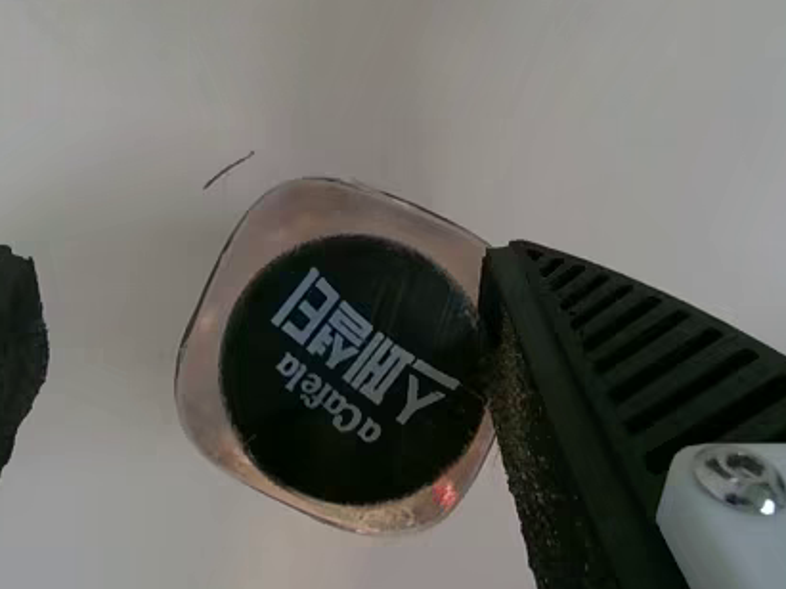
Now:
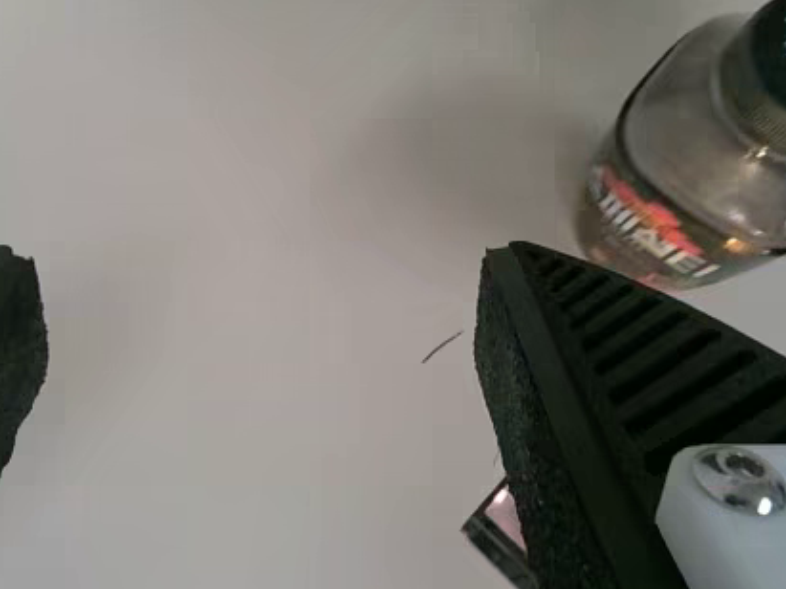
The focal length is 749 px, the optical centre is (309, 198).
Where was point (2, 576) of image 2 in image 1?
out of view
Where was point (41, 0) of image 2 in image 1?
out of view
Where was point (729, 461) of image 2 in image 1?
on the gripper
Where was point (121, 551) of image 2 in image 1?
out of view
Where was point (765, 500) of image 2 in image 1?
on the gripper
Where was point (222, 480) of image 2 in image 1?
out of view
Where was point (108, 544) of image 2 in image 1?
out of view
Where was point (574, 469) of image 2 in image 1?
on the gripper
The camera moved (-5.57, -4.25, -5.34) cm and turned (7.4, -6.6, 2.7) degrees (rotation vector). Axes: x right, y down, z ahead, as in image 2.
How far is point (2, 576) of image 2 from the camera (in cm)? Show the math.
In image 1: out of view, so can't triangulate
Estimated depth ≈ 33.0 cm
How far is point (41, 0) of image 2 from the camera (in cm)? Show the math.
In image 1: out of view, so can't triangulate
Estimated depth ≈ 40.6 cm
